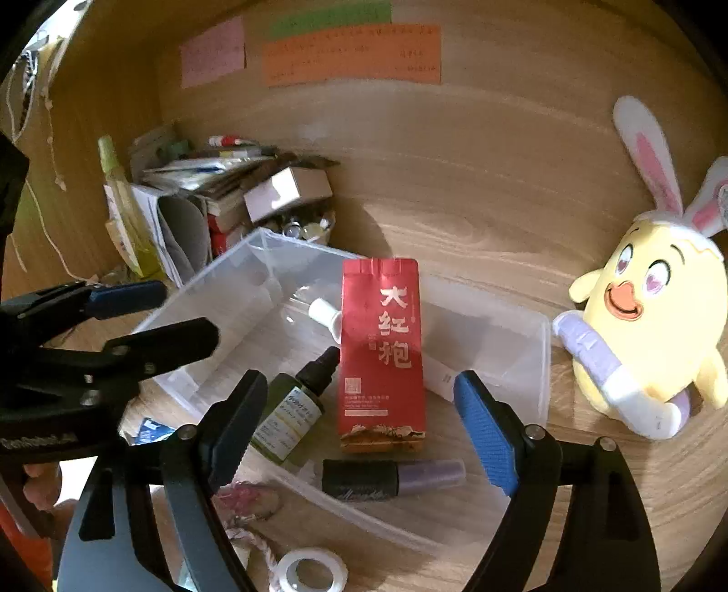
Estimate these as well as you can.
closer to camera (the spot at 326,92 vs the spot at 430,506):
spot at 430,506
real distance the spot at 403,412 to the spot at 421,194 (m):
0.220
camera depth of the spot at 338,288 (m):
0.245
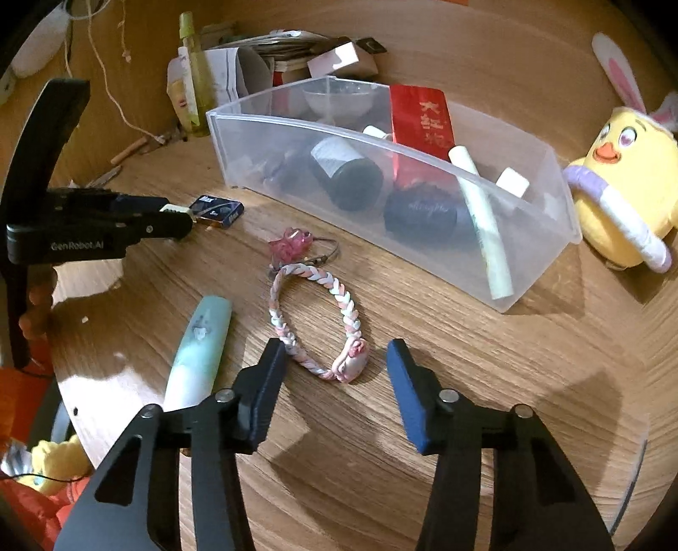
closer to camera (the spot at 129,157 vs the spot at 552,233):
spot at 552,233
real distance the spot at 552,233 to the spot at 139,238 (m):
0.233
camera depth of the spot at 164,298 (m):
0.148
